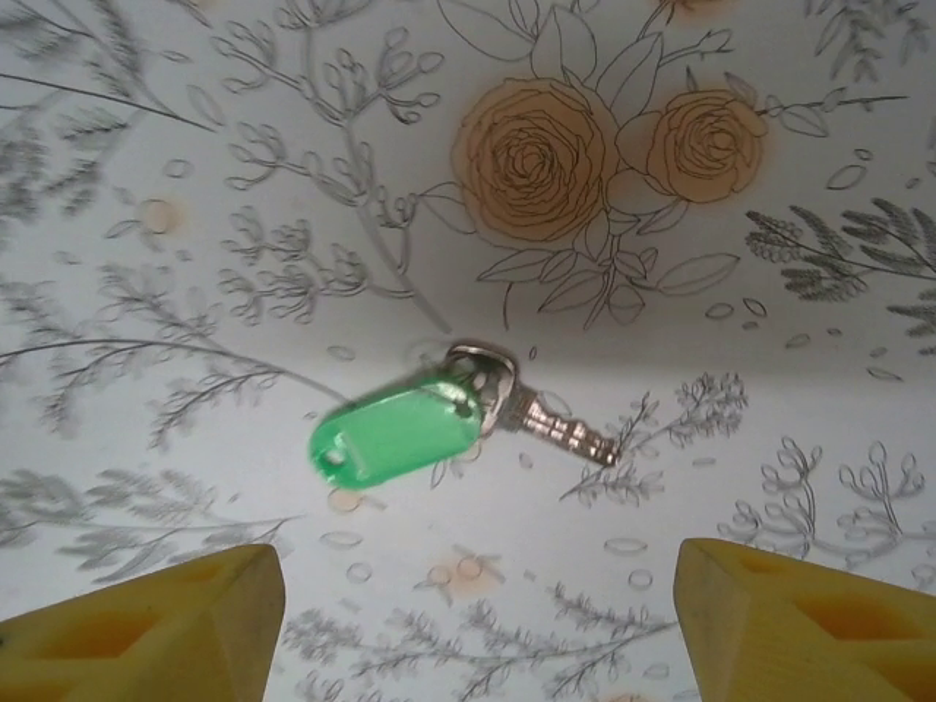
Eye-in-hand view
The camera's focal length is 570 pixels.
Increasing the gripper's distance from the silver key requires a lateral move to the left.
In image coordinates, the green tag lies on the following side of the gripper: left.
